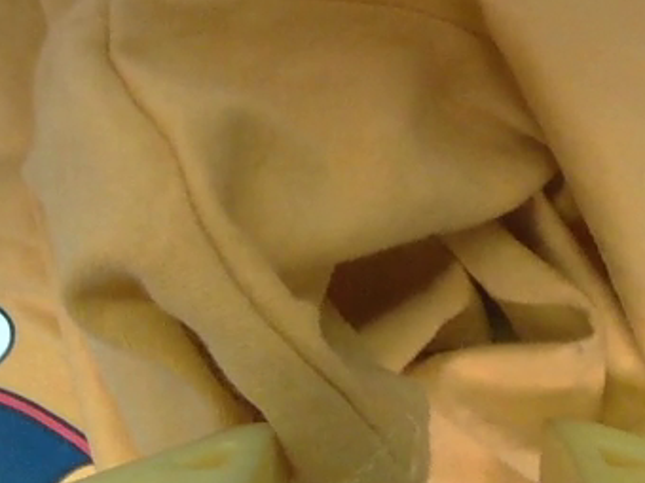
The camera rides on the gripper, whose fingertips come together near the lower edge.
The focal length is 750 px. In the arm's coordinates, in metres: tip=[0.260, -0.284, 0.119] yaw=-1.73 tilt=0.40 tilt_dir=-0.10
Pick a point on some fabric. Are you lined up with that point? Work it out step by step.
Fabric: pixel (405, 97)
Where the gripper would land: (410, 462)
Gap right in the image ~ -0.002 m
Gap up in the image ~ 0.047 m
Image right, in the arm's axes = (cos(yaw), sin(yaw)) = (cos(-1.73), sin(-1.73)) = (-0.159, -0.987)
Image up, in the arm's axes = (-sin(yaw), cos(yaw)) = (0.987, -0.159)
Move = gap right * image right + gap up * image up = -0.002 * (-0.159, -0.987) + 0.047 * (0.987, -0.159) = (0.047, -0.005) m
Target = tip + move = (0.260, -0.284) + (0.047, -0.005) = (0.307, -0.289) m
Length of the move = sqrt(0.047**2 + (-0.005)**2) = 0.047 m
Lined up (within 0.02 m)? 0.047 >= 0.02, so no
